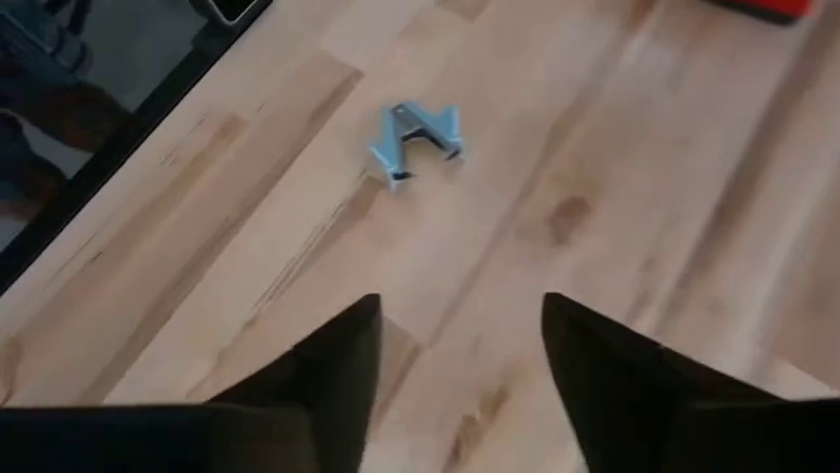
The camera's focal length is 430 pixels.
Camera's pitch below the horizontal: 72 deg
